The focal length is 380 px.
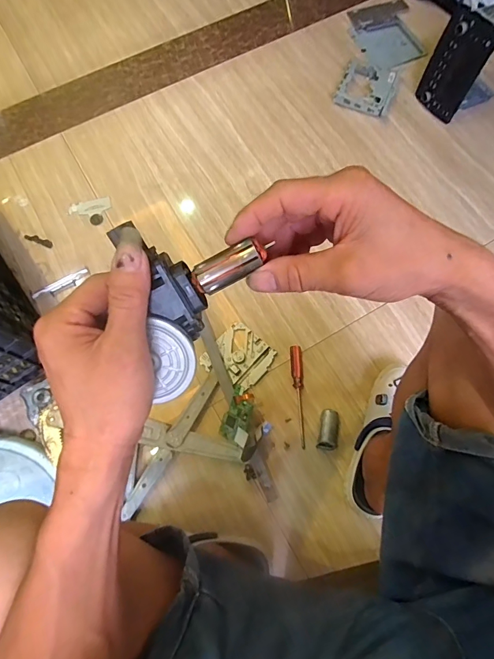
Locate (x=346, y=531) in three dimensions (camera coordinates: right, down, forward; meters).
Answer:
(0.174, 0.352, 0.669)

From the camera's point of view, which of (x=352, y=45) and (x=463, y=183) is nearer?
(x=463, y=183)

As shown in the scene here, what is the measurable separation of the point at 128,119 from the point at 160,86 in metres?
0.128

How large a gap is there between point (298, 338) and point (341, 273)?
0.551 meters

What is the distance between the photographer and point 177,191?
2.905ft

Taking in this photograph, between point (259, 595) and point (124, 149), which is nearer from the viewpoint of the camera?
point (259, 595)

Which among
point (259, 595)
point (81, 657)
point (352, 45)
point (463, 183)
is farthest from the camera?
point (352, 45)

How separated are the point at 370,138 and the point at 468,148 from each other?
0.224 meters

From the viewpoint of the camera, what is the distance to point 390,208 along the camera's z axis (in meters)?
0.218

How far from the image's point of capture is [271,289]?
0.806ft

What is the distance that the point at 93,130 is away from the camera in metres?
0.929

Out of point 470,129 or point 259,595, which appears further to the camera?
point 470,129

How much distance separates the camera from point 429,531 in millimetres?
403

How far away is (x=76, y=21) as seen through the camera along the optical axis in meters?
1.034

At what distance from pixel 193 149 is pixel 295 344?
52.8 cm

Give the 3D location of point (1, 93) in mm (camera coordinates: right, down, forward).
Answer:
(-625, -601, 976)

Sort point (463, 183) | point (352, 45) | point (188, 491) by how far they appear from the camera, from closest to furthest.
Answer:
point (188, 491)
point (463, 183)
point (352, 45)

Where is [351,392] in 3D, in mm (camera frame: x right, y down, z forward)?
(204, 123, 746)

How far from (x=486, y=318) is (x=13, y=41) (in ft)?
4.356

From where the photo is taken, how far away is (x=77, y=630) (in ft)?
0.741

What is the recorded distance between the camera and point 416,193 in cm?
86.9

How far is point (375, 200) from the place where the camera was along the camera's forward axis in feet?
0.704

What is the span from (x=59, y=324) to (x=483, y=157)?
1004mm
